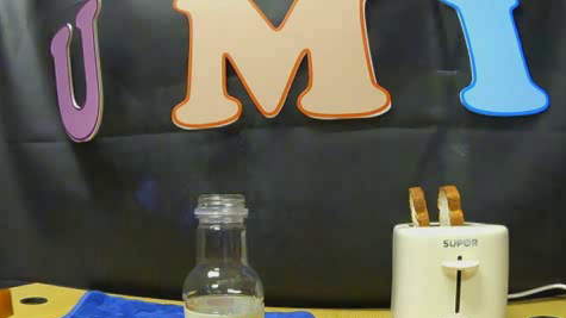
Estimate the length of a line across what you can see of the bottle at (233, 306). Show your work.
True span: about 5.8 cm
Edges: (185, 308), (263, 305)
Span in pixels = sqrt((263 - 185)^2 + (308 - 305)^2) = 78 px
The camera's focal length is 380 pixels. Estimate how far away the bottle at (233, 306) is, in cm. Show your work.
Depth = focal length * true span / span in pixels = 380 * 5.8 / 78 = 28.3 cm
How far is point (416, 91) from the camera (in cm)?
56.9
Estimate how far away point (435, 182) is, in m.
0.57
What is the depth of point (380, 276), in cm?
61.1
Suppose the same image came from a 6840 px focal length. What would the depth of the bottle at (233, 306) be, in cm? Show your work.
Depth = focal length * true span / span in pixels = 6840 * 5.8 / 78 = 508.6 cm
